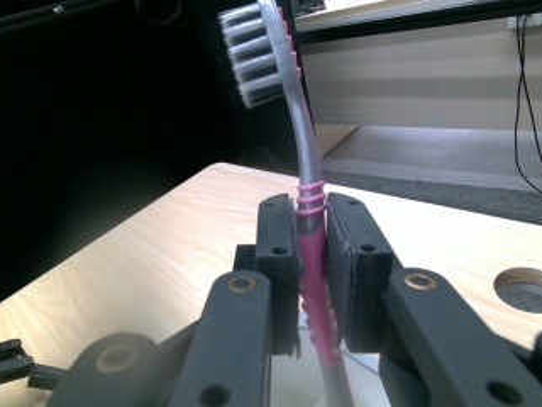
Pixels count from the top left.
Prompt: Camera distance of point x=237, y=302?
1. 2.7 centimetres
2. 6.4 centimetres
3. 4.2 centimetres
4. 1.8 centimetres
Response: 2. 6.4 centimetres

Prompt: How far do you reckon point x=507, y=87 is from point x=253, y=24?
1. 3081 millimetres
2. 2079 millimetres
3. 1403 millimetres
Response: 3. 1403 millimetres

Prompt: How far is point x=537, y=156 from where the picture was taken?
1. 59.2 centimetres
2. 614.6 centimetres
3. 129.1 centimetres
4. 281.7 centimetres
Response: 3. 129.1 centimetres

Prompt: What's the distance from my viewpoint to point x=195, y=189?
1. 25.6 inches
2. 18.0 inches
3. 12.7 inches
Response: 1. 25.6 inches

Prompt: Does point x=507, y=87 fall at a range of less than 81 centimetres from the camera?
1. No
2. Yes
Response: 1. No

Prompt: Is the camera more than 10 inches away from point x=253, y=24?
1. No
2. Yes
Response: 1. No

